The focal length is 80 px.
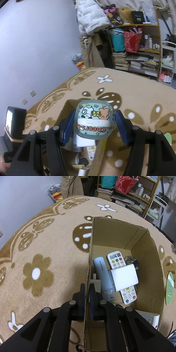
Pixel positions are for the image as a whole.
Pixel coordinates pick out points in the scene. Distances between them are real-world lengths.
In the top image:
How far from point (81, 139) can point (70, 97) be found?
0.279 meters

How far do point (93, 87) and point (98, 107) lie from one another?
14.28 inches

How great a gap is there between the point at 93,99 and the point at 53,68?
42.73 inches

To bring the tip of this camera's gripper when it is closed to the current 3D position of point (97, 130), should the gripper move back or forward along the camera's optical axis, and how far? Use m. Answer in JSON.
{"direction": "back", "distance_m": 0.033}

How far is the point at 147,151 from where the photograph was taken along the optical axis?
142 mm

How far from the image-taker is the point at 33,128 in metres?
0.362

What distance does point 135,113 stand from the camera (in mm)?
272

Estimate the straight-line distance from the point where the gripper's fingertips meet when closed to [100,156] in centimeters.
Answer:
14.2

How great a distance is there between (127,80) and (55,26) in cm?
133.6

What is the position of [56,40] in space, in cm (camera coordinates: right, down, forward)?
(-51.4, -75.7, 111.0)

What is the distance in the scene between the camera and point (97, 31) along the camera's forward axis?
0.917 m

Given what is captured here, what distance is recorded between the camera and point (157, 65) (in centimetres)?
74.2

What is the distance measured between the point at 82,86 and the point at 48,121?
0.289 meters

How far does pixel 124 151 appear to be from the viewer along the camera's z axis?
187 millimetres

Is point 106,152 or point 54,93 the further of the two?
point 54,93

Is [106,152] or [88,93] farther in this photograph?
[88,93]

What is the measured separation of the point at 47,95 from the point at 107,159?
577mm

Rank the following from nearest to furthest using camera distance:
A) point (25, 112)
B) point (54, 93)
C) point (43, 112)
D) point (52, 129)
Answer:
point (52, 129) → point (25, 112) → point (43, 112) → point (54, 93)

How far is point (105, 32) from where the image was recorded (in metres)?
1.027

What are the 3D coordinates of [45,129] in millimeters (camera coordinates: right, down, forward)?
(-214, 201, 340)

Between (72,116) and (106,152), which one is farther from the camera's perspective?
(106,152)

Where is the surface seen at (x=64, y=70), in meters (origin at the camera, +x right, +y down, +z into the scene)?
(-0.394, -0.299, 1.352)

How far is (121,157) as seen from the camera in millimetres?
173

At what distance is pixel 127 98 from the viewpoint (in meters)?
0.338

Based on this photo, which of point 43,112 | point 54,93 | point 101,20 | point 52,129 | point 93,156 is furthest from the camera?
point 101,20

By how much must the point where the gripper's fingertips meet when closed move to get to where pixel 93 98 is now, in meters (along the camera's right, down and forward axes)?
(0.015, 0.011, 0.271)

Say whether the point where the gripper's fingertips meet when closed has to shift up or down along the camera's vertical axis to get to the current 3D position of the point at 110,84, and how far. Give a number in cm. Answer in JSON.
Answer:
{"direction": "up", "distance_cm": 6.1}
